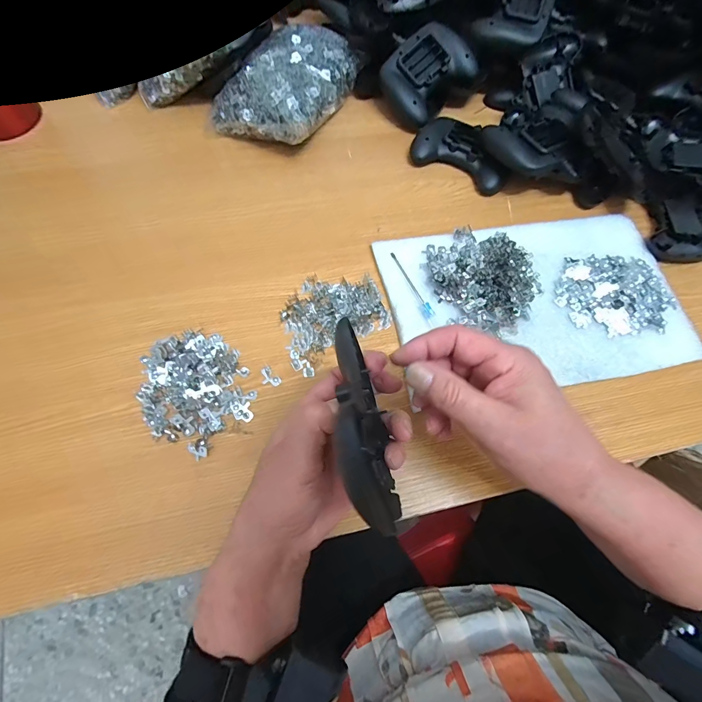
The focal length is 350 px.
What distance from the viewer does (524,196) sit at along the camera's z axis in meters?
0.433

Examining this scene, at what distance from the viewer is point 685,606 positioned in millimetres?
209

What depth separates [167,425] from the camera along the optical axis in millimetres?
301

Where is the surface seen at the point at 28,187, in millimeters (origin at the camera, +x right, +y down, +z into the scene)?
(-372, -189, 405)

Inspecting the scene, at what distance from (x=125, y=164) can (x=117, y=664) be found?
115.4 cm

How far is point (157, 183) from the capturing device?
0.415 m

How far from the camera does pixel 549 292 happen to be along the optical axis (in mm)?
372

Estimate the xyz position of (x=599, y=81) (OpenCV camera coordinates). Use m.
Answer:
(0.336, -0.365, 0.476)

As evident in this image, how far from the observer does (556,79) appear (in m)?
0.472

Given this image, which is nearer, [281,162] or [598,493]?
[598,493]

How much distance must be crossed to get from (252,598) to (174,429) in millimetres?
150

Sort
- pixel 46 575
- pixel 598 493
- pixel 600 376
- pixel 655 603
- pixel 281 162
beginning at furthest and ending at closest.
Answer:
1. pixel 281 162
2. pixel 600 376
3. pixel 46 575
4. pixel 655 603
5. pixel 598 493

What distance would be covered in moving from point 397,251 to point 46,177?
423 mm

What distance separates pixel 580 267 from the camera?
0.386 meters

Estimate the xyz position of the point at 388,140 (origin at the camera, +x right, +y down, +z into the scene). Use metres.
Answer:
(0.049, -0.277, 0.462)

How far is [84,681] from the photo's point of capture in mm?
874

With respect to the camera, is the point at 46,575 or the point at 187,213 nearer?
the point at 46,575

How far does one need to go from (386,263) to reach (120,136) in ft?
1.269

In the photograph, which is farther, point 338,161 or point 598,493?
point 338,161

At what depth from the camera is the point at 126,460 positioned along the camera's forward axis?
0.295 meters

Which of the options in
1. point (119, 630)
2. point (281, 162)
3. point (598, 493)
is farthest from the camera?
point (119, 630)

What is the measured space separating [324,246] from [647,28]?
19.58 inches

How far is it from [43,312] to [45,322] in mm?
14
